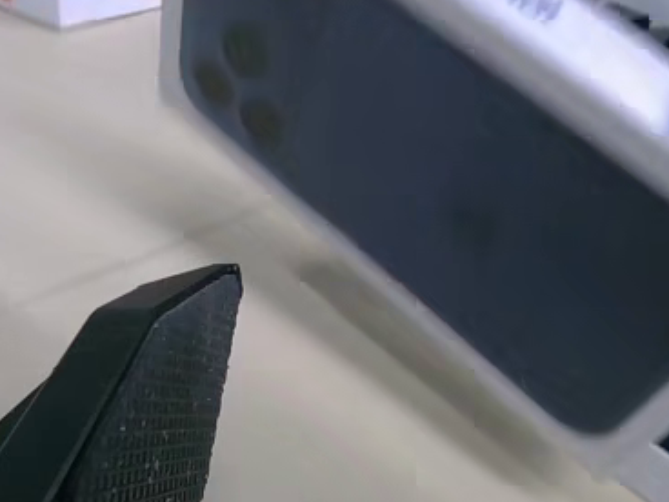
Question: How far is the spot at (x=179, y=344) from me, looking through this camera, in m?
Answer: 0.083 m

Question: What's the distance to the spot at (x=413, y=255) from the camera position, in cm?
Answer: 20.5 cm

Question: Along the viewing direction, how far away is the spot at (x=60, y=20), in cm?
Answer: 52.0 cm

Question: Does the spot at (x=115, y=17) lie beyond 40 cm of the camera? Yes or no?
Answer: yes

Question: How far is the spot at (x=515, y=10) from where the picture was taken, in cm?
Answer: 15.2 cm

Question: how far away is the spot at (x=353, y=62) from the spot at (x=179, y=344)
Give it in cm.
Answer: 11.8 cm

